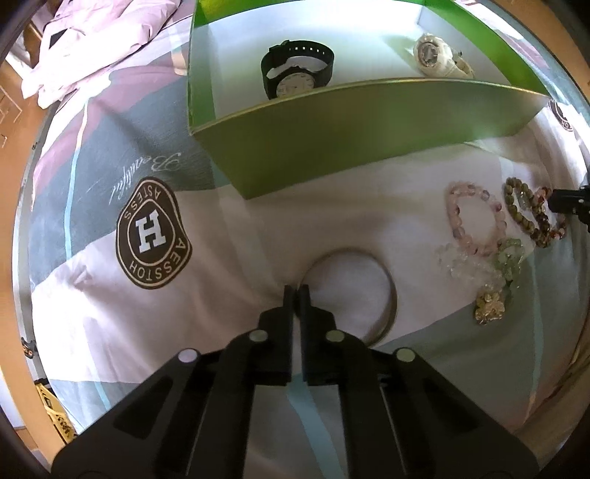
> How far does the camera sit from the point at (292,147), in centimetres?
9.6
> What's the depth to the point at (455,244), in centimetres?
12.0
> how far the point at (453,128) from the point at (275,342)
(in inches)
6.2
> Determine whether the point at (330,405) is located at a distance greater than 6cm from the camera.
Yes.
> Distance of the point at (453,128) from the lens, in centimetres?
10.8
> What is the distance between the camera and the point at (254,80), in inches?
6.3
